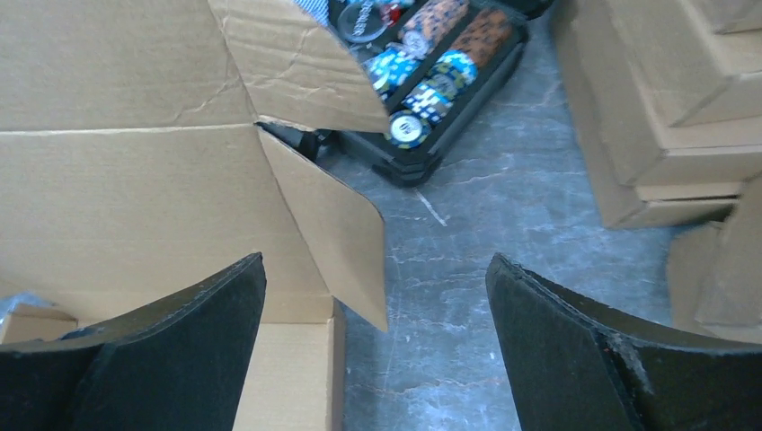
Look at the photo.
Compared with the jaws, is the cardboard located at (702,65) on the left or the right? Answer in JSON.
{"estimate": "right"}
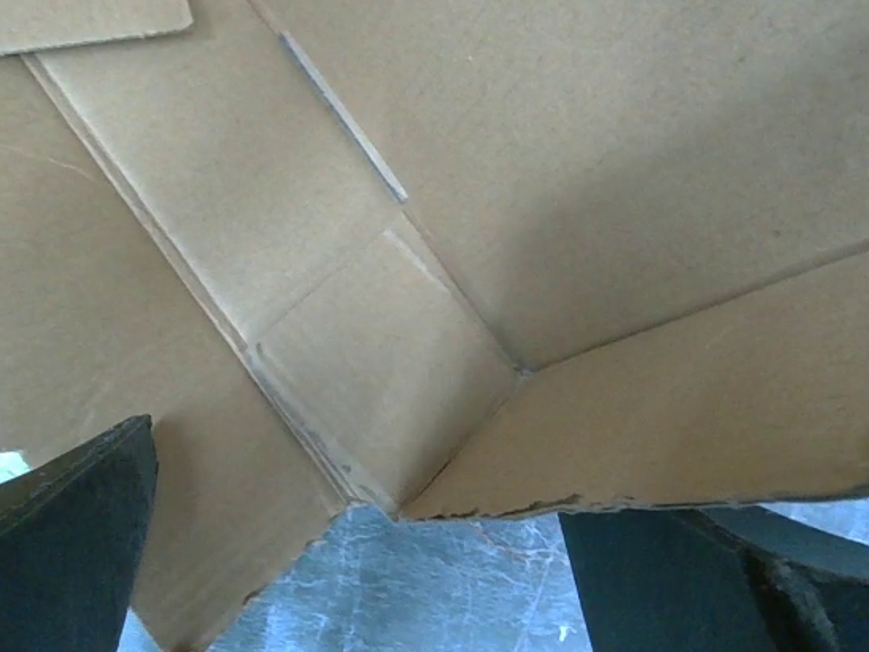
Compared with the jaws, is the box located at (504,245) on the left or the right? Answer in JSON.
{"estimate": "right"}
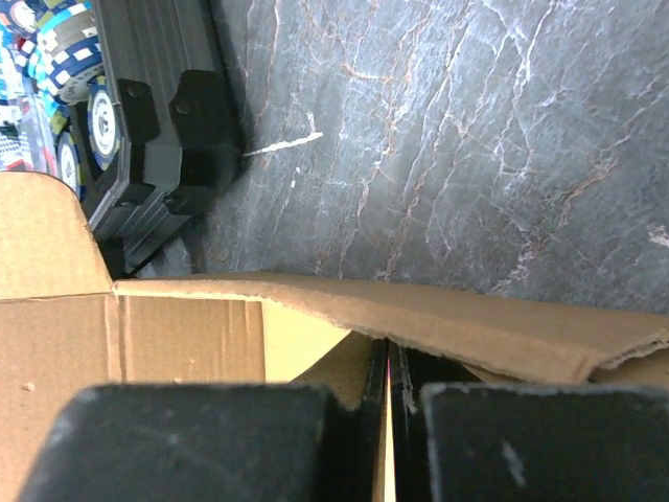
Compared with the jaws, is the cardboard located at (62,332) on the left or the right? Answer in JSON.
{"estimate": "left"}
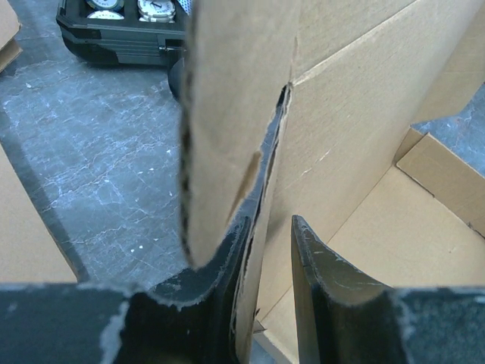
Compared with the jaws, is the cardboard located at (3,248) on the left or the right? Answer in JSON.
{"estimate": "left"}
